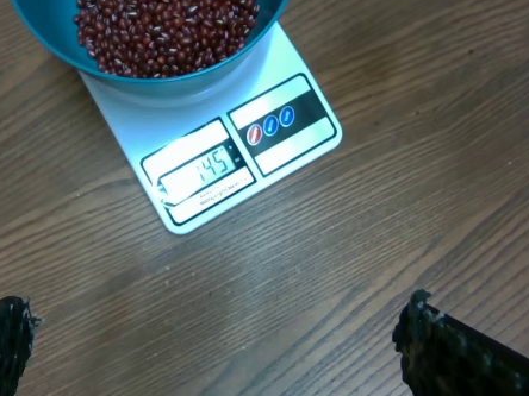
- In image terms, is the scale at pixel (302,134) left of the end effector? Write 1 for yes and 0 for no.
- 0
- How far must I push the gripper forward so the fingertips line up with the scale at pixel (302,134)? Measure in millimetres. Use a full sentence.
- In the pointing direction, the distance still to close between the jaws and the scale at pixel (302,134) is 210 mm.
